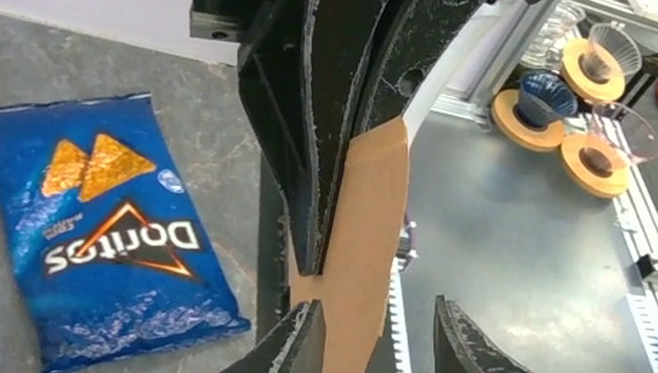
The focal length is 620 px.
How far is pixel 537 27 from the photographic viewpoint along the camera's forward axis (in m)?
0.857

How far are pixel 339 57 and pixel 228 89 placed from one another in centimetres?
64.9

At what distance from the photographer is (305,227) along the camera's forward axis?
0.704 feet

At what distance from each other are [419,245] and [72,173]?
38.4 centimetres

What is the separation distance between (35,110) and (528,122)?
655 millimetres

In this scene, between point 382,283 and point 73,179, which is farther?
point 73,179

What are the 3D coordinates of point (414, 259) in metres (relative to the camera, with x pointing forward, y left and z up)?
(0.721, -0.101, -0.086)

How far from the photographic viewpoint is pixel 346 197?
20.0cm

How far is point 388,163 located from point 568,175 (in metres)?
0.818

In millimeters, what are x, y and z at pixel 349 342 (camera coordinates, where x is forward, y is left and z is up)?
(194, -7, -50)

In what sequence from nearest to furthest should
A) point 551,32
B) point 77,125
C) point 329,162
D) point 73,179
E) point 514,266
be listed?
point 329,162, point 73,179, point 77,125, point 514,266, point 551,32

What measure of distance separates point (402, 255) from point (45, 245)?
0.368 meters

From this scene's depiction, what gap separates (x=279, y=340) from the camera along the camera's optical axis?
0.110 m

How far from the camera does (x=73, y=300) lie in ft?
1.719

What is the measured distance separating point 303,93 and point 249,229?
50.2cm

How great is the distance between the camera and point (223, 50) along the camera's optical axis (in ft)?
2.725

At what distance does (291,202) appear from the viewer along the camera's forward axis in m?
0.228

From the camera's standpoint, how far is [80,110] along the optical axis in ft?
2.183

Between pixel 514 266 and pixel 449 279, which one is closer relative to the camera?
pixel 449 279

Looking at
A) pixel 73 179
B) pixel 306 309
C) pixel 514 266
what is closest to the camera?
pixel 306 309

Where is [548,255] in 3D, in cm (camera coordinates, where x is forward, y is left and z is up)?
(79.8, -29.3, -9.1)

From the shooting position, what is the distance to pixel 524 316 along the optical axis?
0.717 meters

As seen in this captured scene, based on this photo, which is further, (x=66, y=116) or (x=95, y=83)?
(x=95, y=83)
